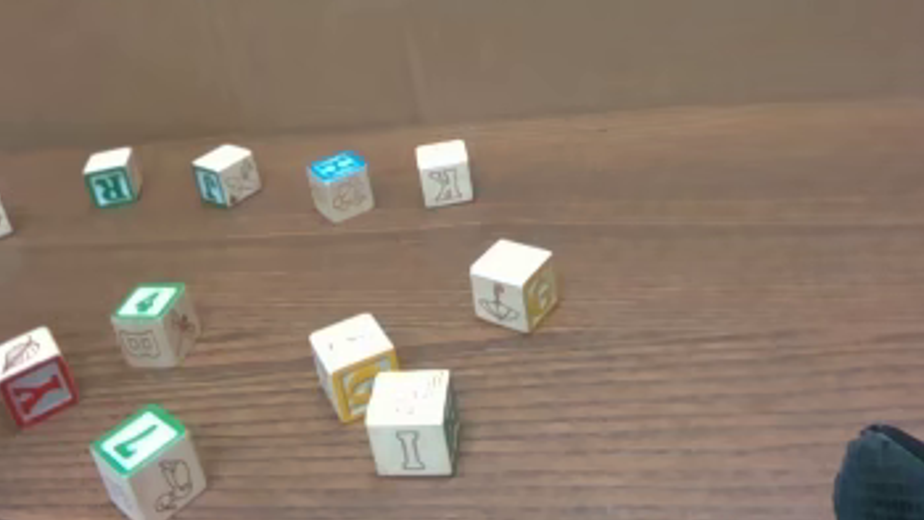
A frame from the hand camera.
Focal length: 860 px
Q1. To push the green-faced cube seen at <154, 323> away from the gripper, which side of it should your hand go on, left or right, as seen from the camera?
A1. right

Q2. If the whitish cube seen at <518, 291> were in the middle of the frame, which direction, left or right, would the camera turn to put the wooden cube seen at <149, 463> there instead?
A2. left

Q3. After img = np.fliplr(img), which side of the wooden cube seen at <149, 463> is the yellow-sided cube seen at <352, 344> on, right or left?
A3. left

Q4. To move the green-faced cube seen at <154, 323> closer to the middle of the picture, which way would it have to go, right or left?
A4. right

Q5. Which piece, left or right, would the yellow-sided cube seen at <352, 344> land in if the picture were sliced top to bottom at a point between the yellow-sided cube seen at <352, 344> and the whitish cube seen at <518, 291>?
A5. left

